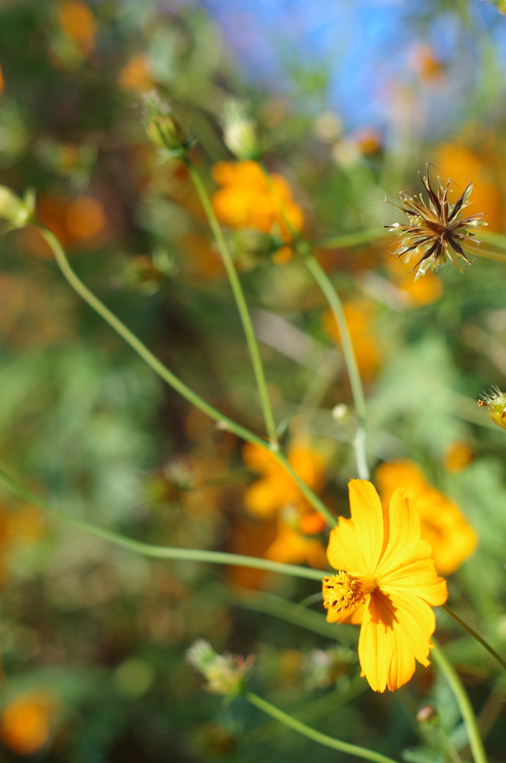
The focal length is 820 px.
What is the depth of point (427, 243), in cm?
19.3
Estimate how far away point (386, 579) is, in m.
0.20
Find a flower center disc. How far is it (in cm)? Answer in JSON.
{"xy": [345, 591], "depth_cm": 19.6}
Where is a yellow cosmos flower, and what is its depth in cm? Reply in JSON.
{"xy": [384, 585], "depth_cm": 19.8}
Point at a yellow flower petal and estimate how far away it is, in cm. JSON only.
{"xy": [383, 648], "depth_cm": 18.6}
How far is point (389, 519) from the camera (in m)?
0.19
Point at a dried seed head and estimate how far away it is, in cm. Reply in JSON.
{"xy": [436, 228], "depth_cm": 19.2}
